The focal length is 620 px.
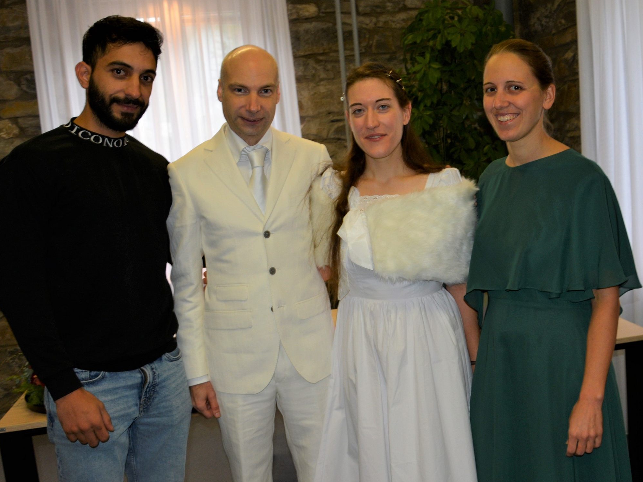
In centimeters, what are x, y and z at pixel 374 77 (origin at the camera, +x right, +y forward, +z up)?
(15, 178, 47)

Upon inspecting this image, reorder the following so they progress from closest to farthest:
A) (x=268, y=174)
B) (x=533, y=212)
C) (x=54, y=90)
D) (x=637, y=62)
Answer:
(x=533, y=212), (x=268, y=174), (x=637, y=62), (x=54, y=90)

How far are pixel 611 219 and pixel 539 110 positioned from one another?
1.12 feet

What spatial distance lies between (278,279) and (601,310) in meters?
0.87

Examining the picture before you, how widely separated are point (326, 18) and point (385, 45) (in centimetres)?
43

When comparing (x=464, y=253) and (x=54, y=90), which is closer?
(x=464, y=253)

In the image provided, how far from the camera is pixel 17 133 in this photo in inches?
152

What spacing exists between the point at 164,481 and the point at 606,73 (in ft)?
8.77

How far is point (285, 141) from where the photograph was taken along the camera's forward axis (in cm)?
194

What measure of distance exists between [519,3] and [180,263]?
3.13 meters

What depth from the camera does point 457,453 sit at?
1676 mm

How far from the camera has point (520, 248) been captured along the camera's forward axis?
159cm

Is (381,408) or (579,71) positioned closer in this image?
(381,408)

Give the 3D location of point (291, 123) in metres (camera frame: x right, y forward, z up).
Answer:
(-0.20, 4.01, 0.77)

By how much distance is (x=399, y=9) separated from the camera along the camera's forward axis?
13.4 feet

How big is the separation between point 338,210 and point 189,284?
49 cm

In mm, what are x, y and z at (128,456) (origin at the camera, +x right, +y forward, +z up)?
(-550, 1753, -614)

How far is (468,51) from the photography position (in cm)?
337

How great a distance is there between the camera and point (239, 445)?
1816mm

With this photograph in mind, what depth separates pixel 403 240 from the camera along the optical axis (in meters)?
1.68

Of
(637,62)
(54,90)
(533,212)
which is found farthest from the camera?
(54,90)

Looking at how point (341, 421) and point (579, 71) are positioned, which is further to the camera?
point (579, 71)

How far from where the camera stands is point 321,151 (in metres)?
1.99
